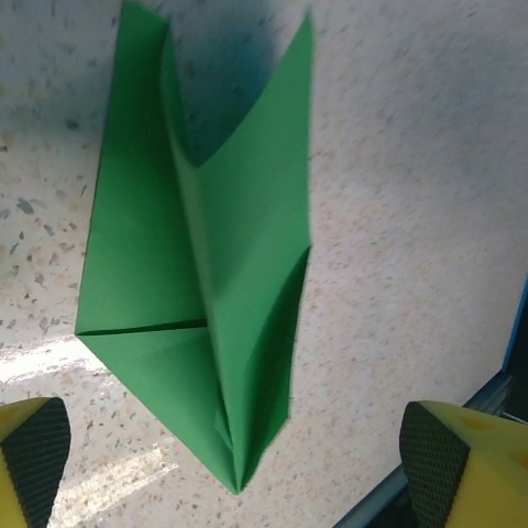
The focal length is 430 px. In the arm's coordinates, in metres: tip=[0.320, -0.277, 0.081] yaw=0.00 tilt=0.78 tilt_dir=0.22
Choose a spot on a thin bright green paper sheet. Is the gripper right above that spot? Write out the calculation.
Thin bright green paper sheet: at (195, 270)
Going straight down, the gripper lands at: (92, 320)
Gap right in the image ≈ 0.042 m
Gap up in the image ≈ 0.008 m
Image right, in the arm's axes = (cos(yaw), sin(yaw)) = (cos(0.00), sin(0.00)) = (1.000, 0.000)
Image up, in the arm's axes = (-sin(yaw), cos(yaw)) = (0.000, 1.000)
Move = gap right × image right + gap up × image up = 0.042 × (1.000, 0.000) + 0.008 × (0.000, 1.000) = (0.042, 0.008) m
New position = tip + move = (0.320, -0.277) + (0.042, 0.008) = (0.362, -0.269) m
Distance to move = √(0.042² + 0.008²) = 0.043 m
Lined up (within 0.02 m)? 0.043 ≥ 0.02, so no
